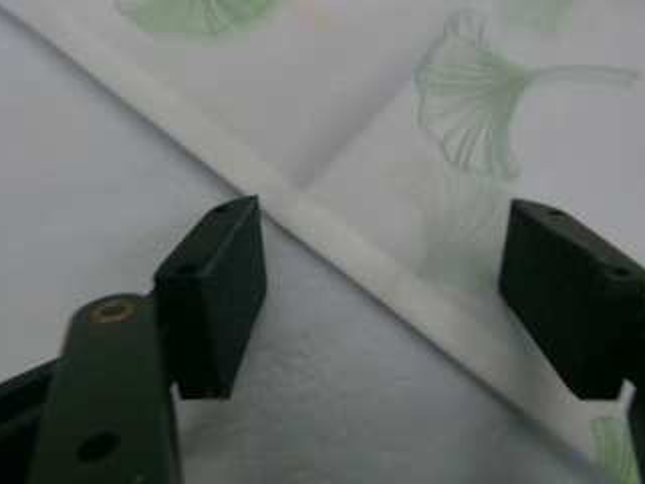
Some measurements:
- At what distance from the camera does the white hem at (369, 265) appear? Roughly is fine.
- 11 centimeters
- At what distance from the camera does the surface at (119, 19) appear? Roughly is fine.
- 14 centimeters
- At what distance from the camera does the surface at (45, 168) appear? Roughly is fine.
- 12 centimeters
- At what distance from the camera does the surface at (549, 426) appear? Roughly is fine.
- 10 centimeters
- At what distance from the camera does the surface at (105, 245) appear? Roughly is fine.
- 12 centimeters
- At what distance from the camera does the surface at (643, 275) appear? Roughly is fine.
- 6 centimeters
